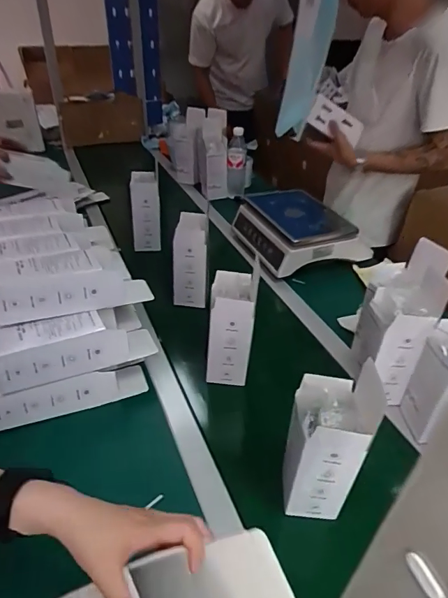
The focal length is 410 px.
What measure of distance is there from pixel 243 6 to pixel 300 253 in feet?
4.324

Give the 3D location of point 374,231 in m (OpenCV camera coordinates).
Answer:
(0.443, -0.198, 1.210)

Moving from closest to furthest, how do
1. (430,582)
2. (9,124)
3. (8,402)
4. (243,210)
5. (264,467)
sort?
1. (430,582)
2. (8,402)
3. (264,467)
4. (243,210)
5. (9,124)

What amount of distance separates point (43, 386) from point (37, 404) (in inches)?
1.35

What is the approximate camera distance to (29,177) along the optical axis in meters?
1.119

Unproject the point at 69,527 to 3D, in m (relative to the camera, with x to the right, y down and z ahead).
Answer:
(-0.129, 0.190, 0.343)

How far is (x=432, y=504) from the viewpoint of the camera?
163 millimetres

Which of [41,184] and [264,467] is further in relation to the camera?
[41,184]

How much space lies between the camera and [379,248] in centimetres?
122.3

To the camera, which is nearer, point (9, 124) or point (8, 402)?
point (8, 402)

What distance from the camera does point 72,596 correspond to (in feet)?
1.259

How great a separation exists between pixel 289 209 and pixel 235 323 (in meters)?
0.562

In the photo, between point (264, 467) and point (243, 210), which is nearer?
point (264, 467)

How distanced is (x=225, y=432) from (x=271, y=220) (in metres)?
0.561

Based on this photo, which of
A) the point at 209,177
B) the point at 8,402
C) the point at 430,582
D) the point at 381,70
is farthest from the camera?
the point at 209,177

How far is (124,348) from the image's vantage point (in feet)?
2.230

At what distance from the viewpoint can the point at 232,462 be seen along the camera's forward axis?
0.790m

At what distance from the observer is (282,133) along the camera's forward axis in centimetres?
54.1

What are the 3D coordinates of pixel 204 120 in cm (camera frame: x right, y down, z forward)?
(-6.6, -59.1, 136.2)

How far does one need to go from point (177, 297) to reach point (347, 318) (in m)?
0.372

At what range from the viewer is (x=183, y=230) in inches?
32.94

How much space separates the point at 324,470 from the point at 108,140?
1.637 metres

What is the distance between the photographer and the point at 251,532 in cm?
32.7
